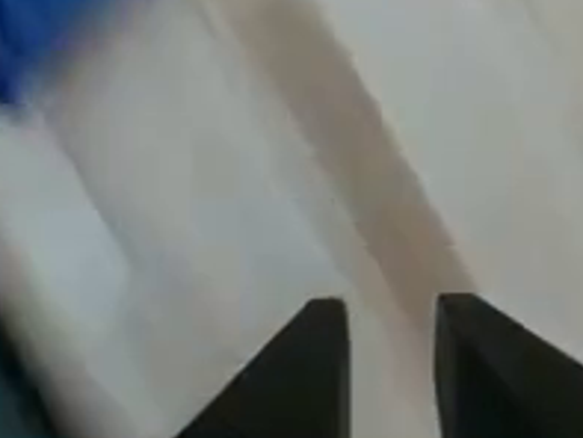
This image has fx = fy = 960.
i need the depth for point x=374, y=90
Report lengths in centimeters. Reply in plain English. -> The estimated depth of point x=374, y=90 from the camera is 24.8 centimeters.
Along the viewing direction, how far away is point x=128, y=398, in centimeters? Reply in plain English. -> From the viewpoint of this photo, point x=128, y=398 is 38.2 centimeters away.
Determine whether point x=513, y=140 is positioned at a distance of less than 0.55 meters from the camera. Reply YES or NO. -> YES
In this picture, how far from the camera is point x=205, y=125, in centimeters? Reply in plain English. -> Point x=205, y=125 lies at roughly 29.0 centimeters from the camera.
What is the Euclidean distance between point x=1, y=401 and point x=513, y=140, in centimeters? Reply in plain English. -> distance from point x=1, y=401 to point x=513, y=140 is roughly 26.8 centimeters
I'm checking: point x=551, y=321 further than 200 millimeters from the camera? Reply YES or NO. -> YES
